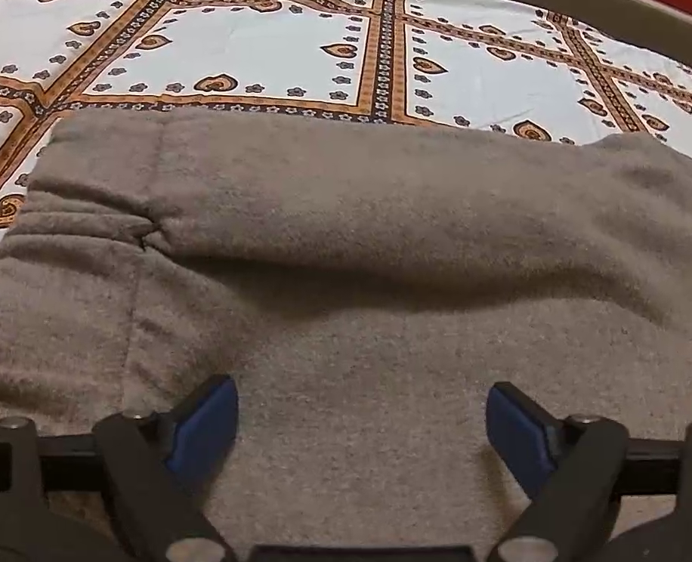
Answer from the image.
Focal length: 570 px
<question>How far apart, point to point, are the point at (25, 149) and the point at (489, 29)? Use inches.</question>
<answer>16.4</answer>
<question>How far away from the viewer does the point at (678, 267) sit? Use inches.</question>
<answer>9.6</answer>
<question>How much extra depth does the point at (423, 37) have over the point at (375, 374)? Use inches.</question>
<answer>10.5</answer>
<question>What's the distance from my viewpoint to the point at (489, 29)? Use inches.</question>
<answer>19.1</answer>
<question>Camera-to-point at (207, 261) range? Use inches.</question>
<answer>6.5</answer>
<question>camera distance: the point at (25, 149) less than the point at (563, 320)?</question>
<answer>no</answer>
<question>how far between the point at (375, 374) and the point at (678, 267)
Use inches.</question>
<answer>7.0</answer>
